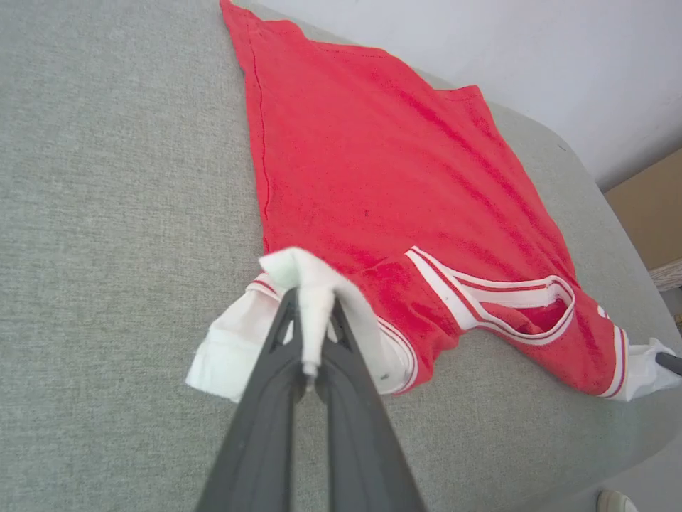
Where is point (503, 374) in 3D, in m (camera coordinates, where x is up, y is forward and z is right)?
(-0.088, 0.267, 0.120)

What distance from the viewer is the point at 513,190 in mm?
357

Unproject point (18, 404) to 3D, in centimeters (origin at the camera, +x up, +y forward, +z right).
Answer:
(-5.9, 13.1, -12.9)

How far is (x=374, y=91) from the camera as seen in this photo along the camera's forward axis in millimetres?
333

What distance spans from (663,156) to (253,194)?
4.089 feet

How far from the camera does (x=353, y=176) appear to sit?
0.866 ft

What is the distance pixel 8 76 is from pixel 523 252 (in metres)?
0.389

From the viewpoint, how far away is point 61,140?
173mm

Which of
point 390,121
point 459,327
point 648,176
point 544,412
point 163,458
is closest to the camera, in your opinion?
point 163,458

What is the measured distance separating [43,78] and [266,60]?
15.7 centimetres

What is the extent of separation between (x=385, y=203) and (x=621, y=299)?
1.108 ft

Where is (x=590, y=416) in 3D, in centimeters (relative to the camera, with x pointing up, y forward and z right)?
(-13.8, 31.0, 21.5)

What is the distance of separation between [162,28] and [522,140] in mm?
450

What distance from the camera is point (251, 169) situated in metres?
0.221

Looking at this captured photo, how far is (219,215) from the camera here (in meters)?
0.197

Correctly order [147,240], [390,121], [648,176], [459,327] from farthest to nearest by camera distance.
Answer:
[648,176], [390,121], [459,327], [147,240]

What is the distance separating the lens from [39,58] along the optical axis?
0.189 meters

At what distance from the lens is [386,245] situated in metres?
0.246

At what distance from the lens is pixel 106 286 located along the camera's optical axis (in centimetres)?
15.8

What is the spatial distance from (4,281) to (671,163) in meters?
1.236

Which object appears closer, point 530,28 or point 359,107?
point 359,107

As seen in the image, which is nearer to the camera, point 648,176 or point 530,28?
point 530,28

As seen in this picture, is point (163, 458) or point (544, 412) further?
point (544, 412)
